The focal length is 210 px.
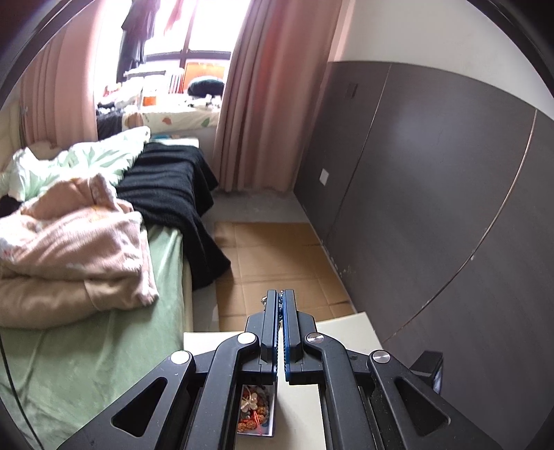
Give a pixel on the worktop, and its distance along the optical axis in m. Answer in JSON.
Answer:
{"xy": [346, 329], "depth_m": 0.458}

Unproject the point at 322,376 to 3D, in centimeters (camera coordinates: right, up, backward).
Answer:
(1.6, -5.0, -6.7)

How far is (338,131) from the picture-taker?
114.7cm

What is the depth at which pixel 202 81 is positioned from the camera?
1216mm

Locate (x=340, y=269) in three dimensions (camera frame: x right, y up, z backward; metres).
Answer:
(0.355, -0.167, -1.185)

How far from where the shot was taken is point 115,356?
281mm

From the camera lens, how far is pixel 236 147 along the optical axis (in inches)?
53.30

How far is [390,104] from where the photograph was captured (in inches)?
28.78

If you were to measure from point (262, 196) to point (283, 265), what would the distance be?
71.3 centimetres

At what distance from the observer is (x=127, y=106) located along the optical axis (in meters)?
1.27

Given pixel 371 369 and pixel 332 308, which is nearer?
pixel 371 369

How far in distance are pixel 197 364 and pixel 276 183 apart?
1692mm

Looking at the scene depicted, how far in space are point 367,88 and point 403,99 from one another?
0.916 ft

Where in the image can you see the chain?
(264,300)

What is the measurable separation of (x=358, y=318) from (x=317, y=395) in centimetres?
22.2

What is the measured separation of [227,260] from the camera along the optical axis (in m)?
1.00

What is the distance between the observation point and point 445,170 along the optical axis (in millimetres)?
539

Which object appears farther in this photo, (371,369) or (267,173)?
(267,173)

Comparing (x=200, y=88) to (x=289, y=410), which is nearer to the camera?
(x=289, y=410)
